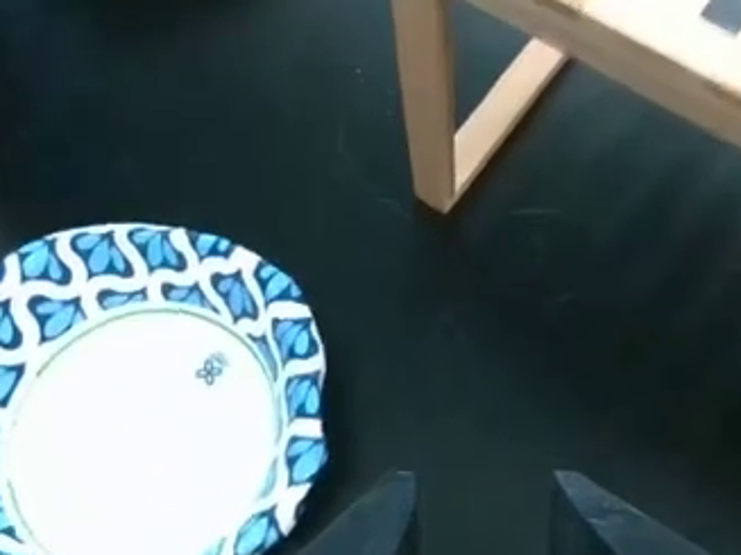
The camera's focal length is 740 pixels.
Does the blue-patterned bowl located at (107, 415) appear on the left or right relative to the tool tip?
Left
Would the hand remain short of the blue-patterned bowl located at (107, 415) following a 10 centimeters forward move along its axis? (Y/N)
Y
